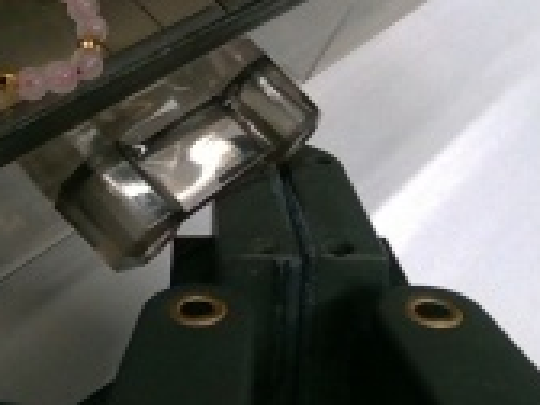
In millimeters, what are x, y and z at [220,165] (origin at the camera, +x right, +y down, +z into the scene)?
(-7, -5, 90)

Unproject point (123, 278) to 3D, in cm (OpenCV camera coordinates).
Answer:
(-2.6, 1.3, 12.4)

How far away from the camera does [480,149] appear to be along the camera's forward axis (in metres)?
0.189

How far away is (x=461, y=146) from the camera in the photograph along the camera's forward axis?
186mm

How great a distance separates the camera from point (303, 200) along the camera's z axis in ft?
0.299

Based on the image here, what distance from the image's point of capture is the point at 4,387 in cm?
11.5

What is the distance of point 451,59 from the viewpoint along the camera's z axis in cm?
20.3

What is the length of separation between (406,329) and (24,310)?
7.8cm

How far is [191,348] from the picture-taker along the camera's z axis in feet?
0.215

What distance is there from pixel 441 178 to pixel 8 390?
113 millimetres

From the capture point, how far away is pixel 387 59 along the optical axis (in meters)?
0.192

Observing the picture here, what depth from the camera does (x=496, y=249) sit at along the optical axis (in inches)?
6.81

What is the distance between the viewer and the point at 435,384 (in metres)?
0.063

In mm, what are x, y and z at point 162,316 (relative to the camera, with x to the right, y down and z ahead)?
(-11, 11, 69)
